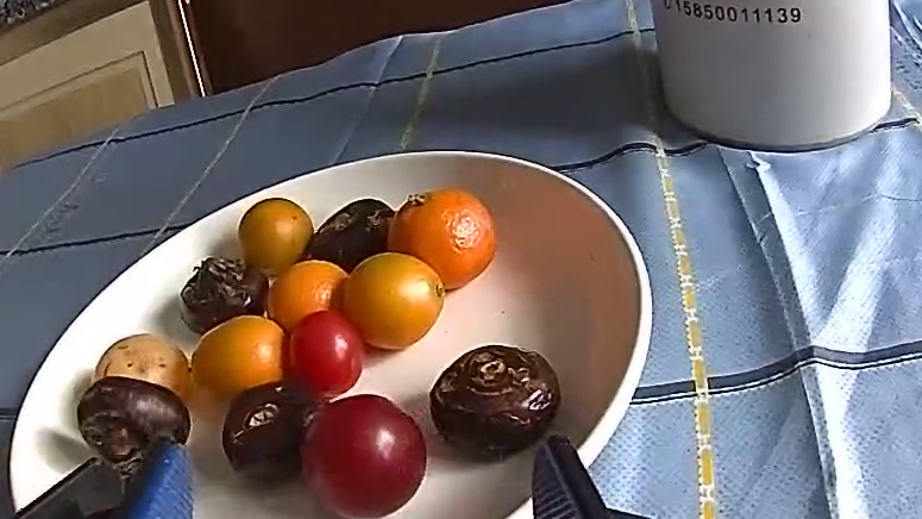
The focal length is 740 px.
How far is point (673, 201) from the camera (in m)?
0.32
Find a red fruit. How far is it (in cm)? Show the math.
Position in the image: (363, 456)
Edges: (327, 506), (400, 408)
Apparent size = sqrt((400 - 327)**2 + (506 - 408)**2) = 122 px
Real size ~ 3.8 cm
Depth = focal length * real size / apparent size = 740 * 3.8 / 122 = 23.0 cm
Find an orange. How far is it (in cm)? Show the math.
Position in the image: (390, 295)
Edges: (359, 265), (426, 332)
Apparent size = sqrt((426 - 359)**2 + (332 - 265)**2) = 95 px
Real size ~ 3.6 cm
Depth = focal length * real size / apparent size = 740 * 3.6 / 95 = 28.0 cm
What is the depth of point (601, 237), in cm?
27.1
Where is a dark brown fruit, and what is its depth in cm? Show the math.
Position in the image: (495, 398)
Edges: (430, 401), (559, 401)
Apparent size = 559 - 430 = 129 px
Real size ~ 4.2 cm
Depth = focal length * real size / apparent size = 740 * 4.2 / 129 = 24.1 cm
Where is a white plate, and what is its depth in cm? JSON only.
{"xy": [562, 289], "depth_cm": 28.0}
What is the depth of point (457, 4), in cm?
111.7
